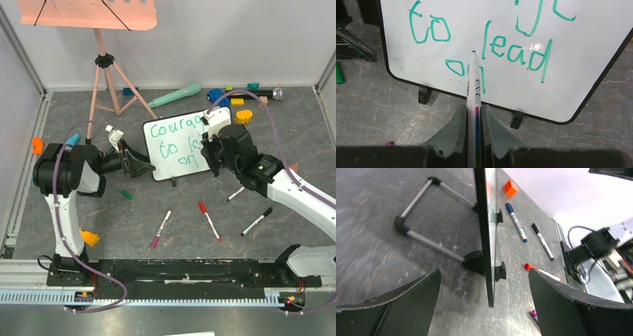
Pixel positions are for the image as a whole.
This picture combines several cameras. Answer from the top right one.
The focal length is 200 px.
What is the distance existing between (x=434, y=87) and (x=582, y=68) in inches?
8.34

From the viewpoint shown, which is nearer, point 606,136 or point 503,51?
point 503,51

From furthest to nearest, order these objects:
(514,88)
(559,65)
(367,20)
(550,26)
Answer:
1. (367,20)
2. (514,88)
3. (559,65)
4. (550,26)

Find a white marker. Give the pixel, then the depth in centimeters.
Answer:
(473,82), 15.5 centimeters

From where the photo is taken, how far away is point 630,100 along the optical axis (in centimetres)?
34.3

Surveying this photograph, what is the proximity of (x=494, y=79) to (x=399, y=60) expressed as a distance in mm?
145

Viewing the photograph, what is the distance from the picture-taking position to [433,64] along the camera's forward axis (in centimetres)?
29.2

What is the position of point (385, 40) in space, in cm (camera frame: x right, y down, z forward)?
(-14.2, -6.2, 28.3)

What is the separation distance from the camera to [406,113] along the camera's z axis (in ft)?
1.098

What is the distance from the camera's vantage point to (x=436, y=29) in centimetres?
25.8

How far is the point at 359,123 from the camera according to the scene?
0.331 meters

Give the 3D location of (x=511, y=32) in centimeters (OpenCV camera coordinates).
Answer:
(3.1, -6.1, 24.1)

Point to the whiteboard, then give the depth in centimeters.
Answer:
[589, 42], 23.0 centimeters

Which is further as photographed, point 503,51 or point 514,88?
point 514,88

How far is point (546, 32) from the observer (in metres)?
0.233

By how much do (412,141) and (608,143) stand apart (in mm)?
318

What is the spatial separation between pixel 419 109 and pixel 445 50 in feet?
0.400

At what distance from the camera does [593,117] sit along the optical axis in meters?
0.337

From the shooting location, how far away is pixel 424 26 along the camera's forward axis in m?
0.259
